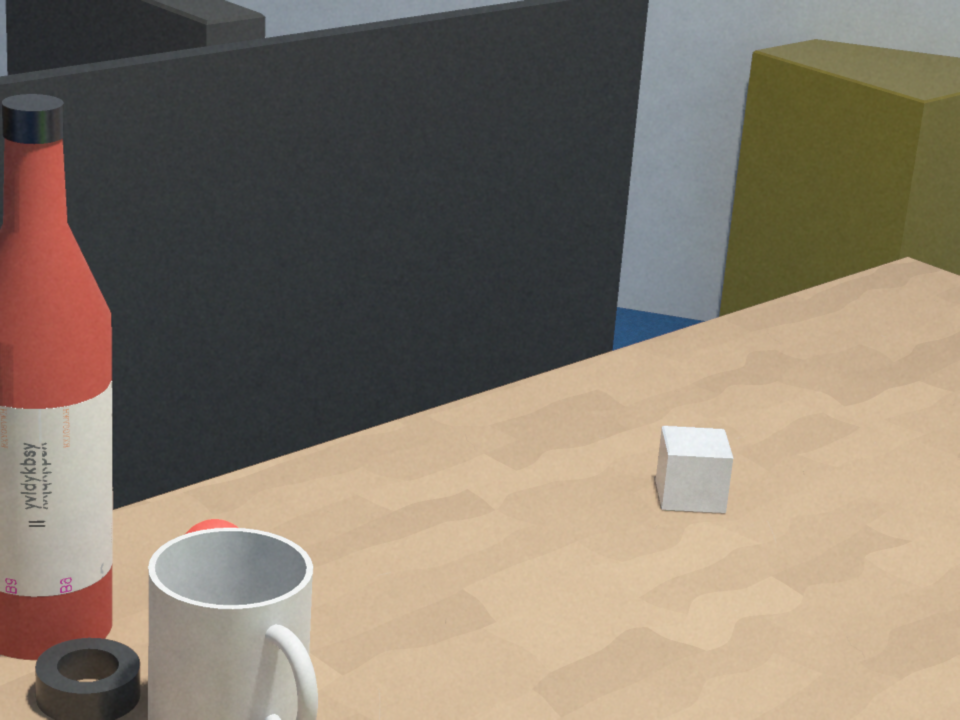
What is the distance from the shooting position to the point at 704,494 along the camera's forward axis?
1.275 metres

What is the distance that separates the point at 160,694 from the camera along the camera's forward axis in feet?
3.241

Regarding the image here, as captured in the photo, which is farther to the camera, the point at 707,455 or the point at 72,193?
the point at 72,193

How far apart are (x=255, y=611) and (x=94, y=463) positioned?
0.143 meters

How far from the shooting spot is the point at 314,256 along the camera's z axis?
1.753m

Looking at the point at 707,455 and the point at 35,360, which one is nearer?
the point at 35,360

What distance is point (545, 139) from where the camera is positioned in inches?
75.19

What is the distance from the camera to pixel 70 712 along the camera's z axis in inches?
39.82

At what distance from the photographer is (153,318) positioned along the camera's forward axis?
165.1 centimetres

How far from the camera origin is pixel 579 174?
196.2 cm

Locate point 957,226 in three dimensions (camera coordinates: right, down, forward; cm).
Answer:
(88.6, -24.8, 365.6)

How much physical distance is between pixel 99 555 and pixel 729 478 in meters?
0.421

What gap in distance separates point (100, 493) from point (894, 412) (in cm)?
64.7

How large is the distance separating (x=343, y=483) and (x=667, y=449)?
0.694 feet

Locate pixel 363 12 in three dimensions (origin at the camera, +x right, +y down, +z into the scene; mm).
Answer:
(-238, -711, 4031)

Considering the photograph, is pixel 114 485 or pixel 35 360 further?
pixel 114 485

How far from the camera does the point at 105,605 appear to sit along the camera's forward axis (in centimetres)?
108.4
